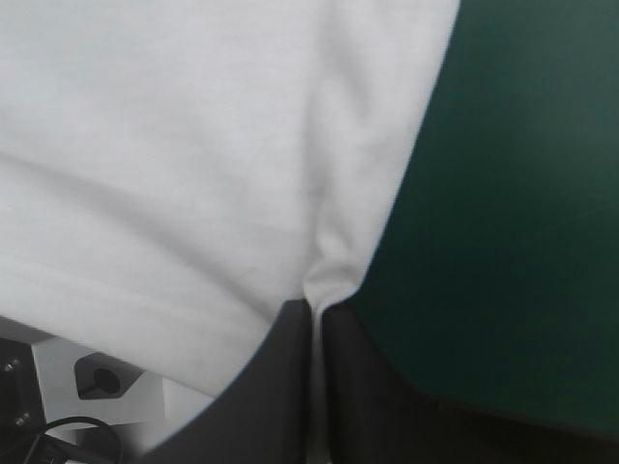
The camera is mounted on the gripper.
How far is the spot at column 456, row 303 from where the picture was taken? I'd say 0.131m.
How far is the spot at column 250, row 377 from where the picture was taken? I'd say 0.084m.
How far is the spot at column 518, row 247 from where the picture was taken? I'd say 0.121m.
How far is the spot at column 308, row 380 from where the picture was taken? I'd say 0.096m.
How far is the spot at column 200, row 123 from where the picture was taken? I'd say 0.132m.
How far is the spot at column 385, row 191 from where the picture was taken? I'd say 0.123m.
